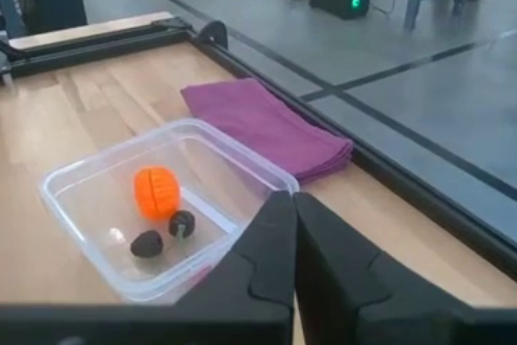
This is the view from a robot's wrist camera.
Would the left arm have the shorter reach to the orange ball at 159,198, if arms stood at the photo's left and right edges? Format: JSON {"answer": "yes"}
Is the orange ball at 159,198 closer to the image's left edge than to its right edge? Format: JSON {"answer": "yes"}
